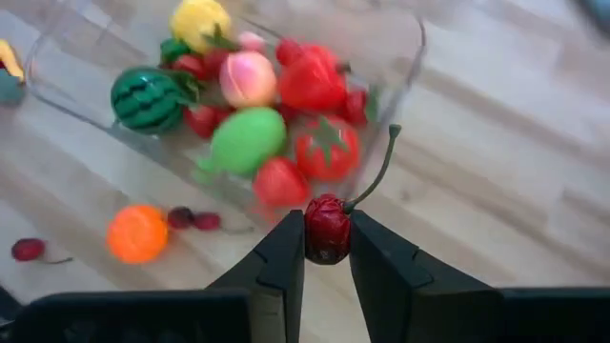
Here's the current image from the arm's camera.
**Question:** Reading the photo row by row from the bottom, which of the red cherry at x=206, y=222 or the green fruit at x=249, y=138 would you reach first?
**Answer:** the red cherry

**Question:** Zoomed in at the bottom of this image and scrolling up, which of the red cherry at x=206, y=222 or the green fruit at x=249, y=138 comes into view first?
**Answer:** the red cherry

